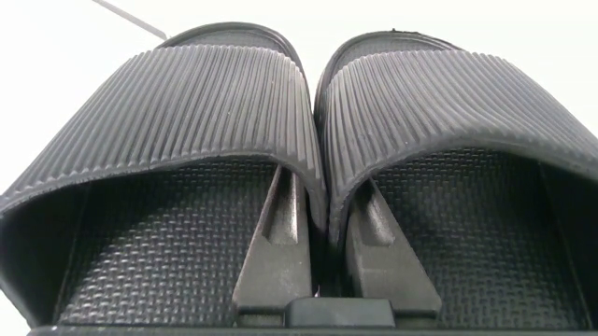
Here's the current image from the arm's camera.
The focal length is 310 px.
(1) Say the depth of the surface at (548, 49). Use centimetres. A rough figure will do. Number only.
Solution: 32
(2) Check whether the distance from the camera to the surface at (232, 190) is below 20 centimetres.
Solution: yep
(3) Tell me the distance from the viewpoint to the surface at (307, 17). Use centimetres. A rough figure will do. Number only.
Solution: 38
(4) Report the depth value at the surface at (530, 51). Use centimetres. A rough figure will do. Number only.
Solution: 32
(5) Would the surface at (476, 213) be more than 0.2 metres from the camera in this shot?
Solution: nope
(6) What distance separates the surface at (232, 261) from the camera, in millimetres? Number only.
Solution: 102
